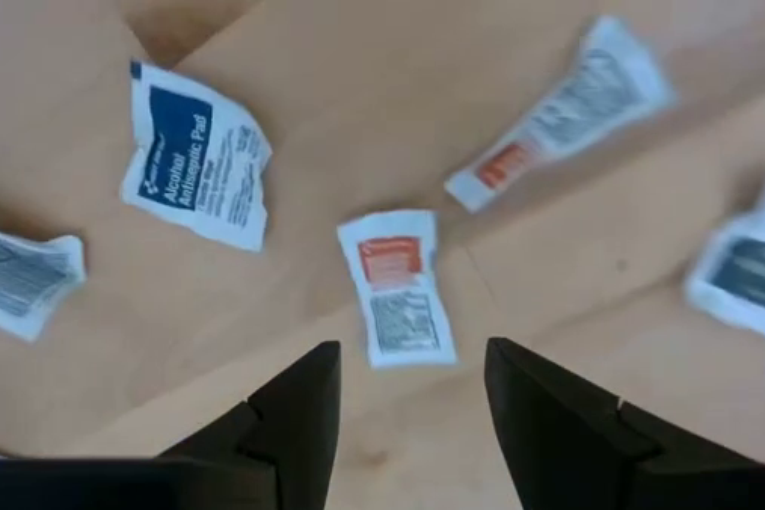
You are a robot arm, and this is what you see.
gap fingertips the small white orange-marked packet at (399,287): 2.5 inches
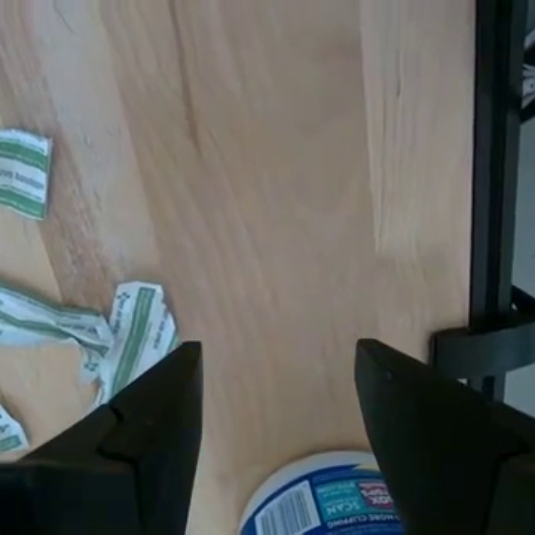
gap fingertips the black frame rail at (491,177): 5.8 inches
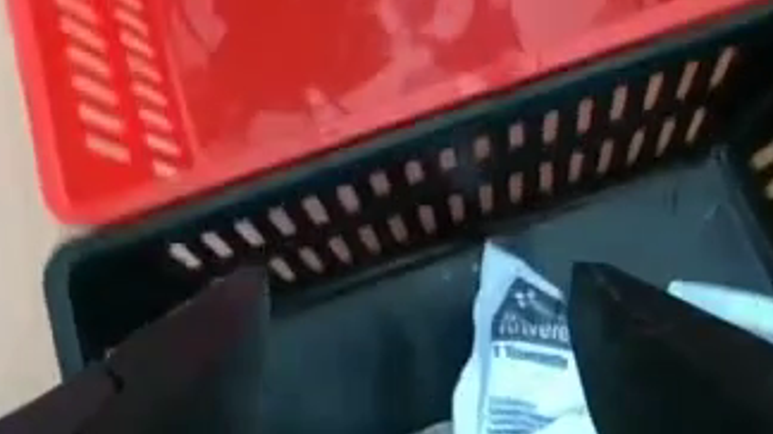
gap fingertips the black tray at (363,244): 2.4 inches
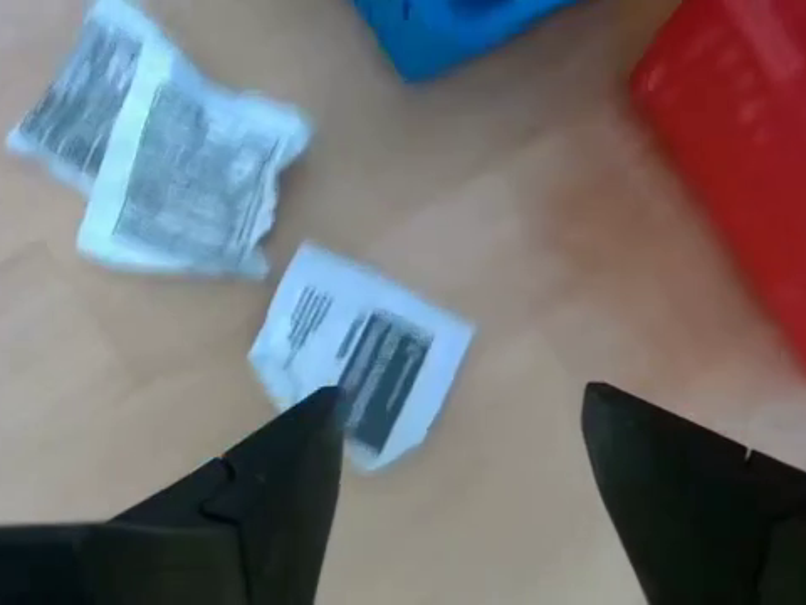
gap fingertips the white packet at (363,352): 1.9 inches
